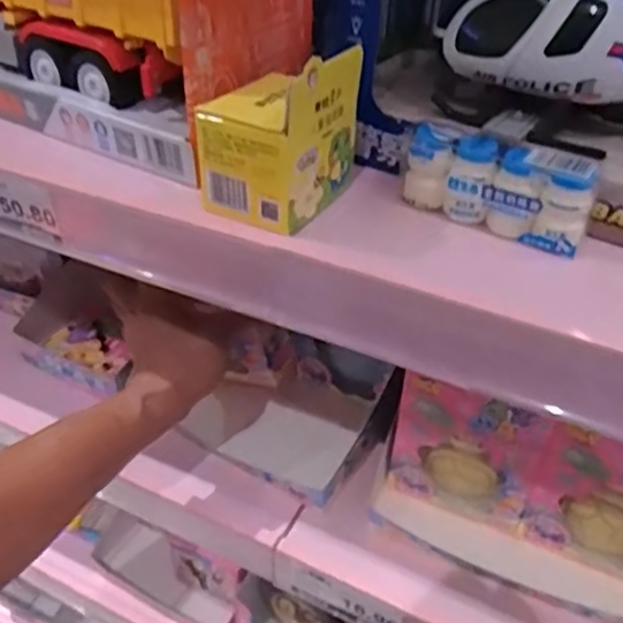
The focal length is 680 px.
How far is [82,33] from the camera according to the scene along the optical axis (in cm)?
43.8

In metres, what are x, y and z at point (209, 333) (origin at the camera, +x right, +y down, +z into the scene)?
(-0.079, 0.017, 0.528)

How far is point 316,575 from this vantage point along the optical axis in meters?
0.521

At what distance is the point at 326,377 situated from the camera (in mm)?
667

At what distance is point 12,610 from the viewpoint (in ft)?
3.586

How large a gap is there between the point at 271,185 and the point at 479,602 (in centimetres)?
35.5

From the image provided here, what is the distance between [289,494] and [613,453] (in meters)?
0.255

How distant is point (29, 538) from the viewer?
42.3 cm

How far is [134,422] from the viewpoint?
473 millimetres

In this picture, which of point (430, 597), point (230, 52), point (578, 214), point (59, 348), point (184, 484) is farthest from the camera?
point (59, 348)

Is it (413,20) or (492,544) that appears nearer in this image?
(413,20)

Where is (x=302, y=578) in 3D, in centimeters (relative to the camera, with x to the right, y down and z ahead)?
(-0.7, 20.7, 52.9)

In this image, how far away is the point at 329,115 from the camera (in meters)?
0.370

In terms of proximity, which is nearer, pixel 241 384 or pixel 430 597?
pixel 430 597

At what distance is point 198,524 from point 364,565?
0.459 ft

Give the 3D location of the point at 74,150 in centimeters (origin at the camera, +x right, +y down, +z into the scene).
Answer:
(-16.8, -11.4, 48.3)

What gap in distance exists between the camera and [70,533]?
822 mm

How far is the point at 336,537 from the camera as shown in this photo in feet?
1.817

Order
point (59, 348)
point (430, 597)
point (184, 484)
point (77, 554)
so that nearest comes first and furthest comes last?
point (430, 597)
point (184, 484)
point (59, 348)
point (77, 554)

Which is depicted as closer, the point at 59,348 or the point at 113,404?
the point at 113,404

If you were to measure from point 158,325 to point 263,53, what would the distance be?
21.4 cm

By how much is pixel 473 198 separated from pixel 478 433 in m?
0.198

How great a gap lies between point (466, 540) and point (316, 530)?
0.404ft
